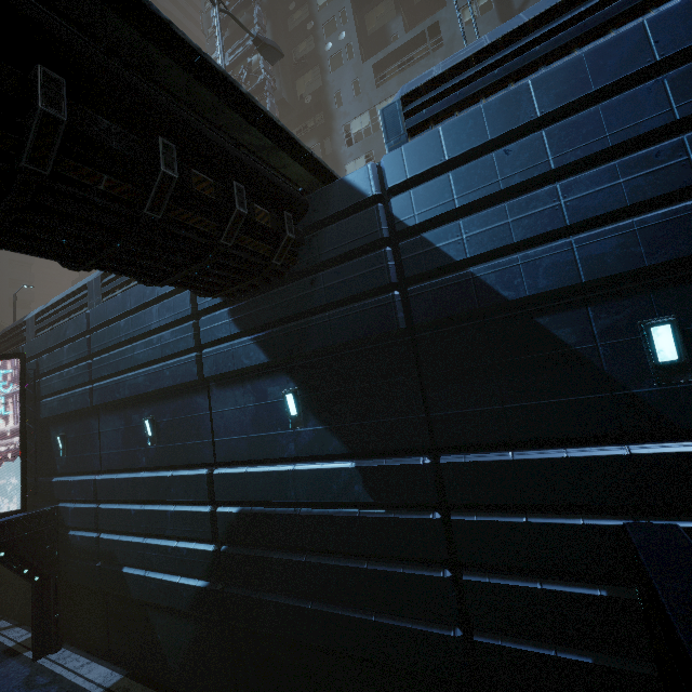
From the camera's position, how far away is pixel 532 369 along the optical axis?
5633 millimetres

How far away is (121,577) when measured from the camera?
10789mm

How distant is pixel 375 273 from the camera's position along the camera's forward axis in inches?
273

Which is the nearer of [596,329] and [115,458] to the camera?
[596,329]

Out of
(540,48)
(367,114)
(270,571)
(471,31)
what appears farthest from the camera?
(367,114)

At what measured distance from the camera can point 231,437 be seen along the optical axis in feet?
29.5

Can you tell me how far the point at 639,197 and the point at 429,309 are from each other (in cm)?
332

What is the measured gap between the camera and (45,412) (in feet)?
46.4

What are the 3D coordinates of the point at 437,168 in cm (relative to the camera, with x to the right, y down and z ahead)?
(170, -332, 645)

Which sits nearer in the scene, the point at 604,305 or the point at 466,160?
the point at 604,305

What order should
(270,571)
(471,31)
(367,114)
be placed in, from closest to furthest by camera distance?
(270,571)
(471,31)
(367,114)

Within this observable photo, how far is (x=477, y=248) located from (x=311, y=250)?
3.55 metres

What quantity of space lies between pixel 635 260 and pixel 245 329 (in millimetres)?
7635

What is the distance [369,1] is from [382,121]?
91.6ft

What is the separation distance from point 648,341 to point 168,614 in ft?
43.1

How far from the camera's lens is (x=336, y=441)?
7.41 meters

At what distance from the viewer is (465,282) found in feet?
19.8

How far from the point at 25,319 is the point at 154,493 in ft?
43.4

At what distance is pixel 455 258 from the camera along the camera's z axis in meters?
6.14

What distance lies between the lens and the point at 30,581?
40.1ft

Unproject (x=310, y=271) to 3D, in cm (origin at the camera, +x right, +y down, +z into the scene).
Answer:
(-80, -169, 788)

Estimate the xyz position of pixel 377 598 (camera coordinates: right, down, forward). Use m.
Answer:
(0.60, 4.76, 6.52)
